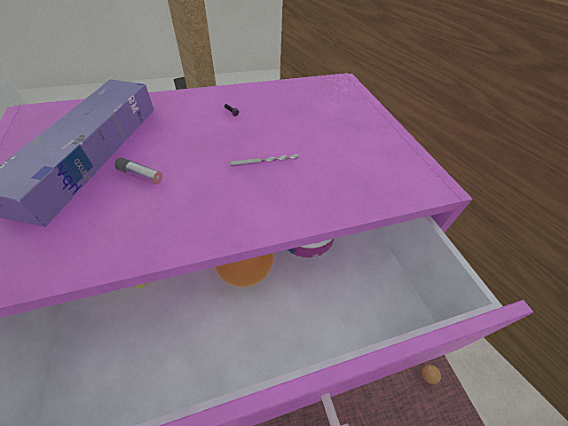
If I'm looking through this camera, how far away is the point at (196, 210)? approximately 27.9 centimeters
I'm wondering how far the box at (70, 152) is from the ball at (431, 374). approximately 55.8 centimeters
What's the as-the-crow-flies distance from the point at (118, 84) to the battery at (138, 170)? approximately 14.4 centimeters
